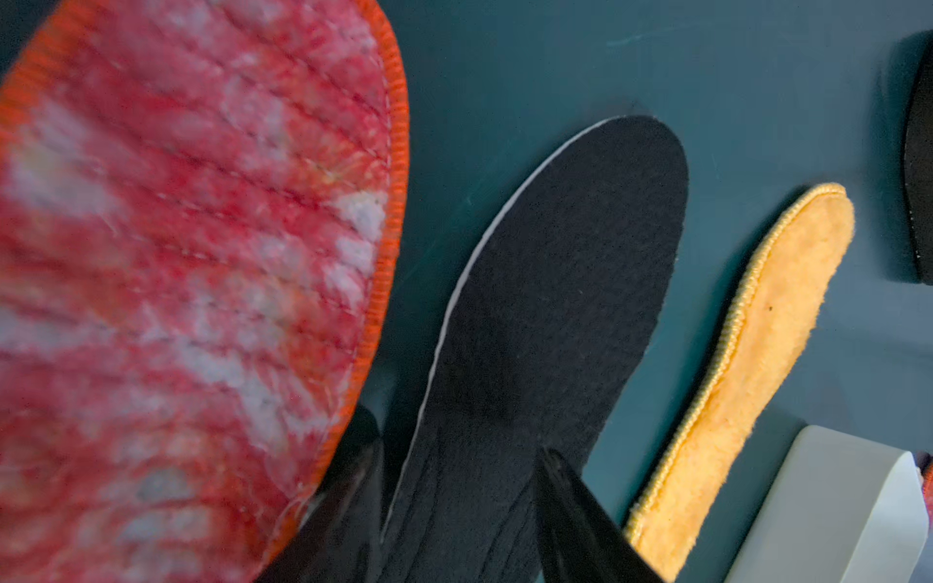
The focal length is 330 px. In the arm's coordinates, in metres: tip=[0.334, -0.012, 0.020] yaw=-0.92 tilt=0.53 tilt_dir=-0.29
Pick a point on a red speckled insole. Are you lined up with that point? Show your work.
Red speckled insole: at (205, 126)
Where the gripper would land: (458, 461)
Error right in the picture ≈ -0.053 m
Error up in the picture ≈ 0.083 m
Picture right, in the arm's axes = (cos(yaw), sin(yaw)) = (cos(-0.92), sin(-0.92)) = (0.606, -0.796)
Picture up, in the arm's axes = (-sin(yaw), cos(yaw)) = (0.796, 0.606)
Move = error right * picture right + error up * picture up = -0.053 * (0.606, -0.796) + 0.083 * (0.796, 0.606) = (0.034, 0.092) m
Target = tip + move = (0.334, -0.012) + (0.034, 0.092) = (0.368, 0.080) m
Distance to move = sqrt(0.034^2 + 0.092^2) = 0.098 m
Lined up (within 0.02 m)? 0.098 >= 0.02, so no
